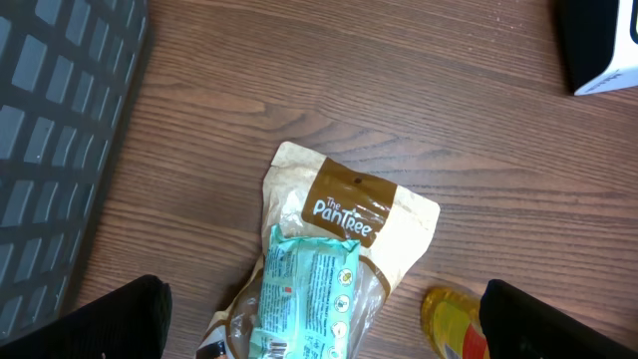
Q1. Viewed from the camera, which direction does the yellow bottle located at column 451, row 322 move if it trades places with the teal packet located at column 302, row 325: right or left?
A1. Left.

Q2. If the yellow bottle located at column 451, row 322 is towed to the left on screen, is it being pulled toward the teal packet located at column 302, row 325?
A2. Yes.

